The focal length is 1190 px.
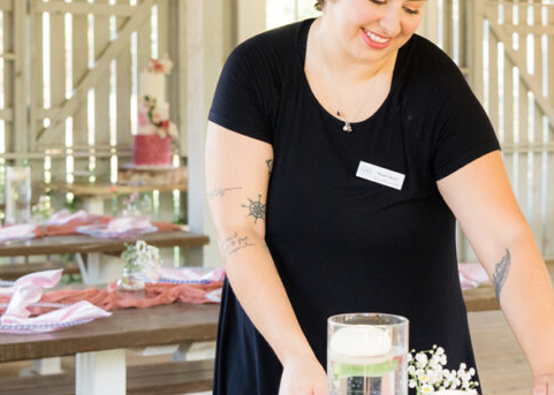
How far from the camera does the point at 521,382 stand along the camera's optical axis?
561 centimetres

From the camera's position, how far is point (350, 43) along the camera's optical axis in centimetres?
198

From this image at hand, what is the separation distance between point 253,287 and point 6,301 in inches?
58.5

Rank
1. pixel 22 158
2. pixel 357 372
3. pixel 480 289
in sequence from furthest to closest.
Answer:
pixel 22 158 > pixel 480 289 > pixel 357 372

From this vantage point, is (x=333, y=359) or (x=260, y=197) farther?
(x=260, y=197)

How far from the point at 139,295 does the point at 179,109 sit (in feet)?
18.6

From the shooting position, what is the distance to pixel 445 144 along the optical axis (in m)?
2.09

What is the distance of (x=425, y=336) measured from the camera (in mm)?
2206

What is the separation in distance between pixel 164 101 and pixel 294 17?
5.64ft

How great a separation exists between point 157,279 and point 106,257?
4.64 ft

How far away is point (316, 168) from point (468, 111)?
29cm

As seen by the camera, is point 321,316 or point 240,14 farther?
point 240,14

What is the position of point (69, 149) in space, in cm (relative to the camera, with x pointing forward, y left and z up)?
(846, 145, 34)

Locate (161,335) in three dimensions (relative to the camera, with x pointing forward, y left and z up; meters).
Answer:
(3.03, 0.29, -0.35)

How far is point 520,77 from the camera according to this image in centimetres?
1026

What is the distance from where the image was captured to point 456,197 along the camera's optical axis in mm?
2099

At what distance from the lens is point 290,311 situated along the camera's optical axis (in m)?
1.92

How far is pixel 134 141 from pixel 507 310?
630cm

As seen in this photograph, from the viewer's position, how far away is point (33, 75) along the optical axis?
8372mm

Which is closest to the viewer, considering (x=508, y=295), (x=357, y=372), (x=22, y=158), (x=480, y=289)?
(x=357, y=372)

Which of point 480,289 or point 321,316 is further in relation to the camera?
point 480,289

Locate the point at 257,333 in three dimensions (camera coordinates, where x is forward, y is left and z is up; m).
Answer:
(2.15, 0.03, -0.24)

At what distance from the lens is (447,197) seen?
2.12m
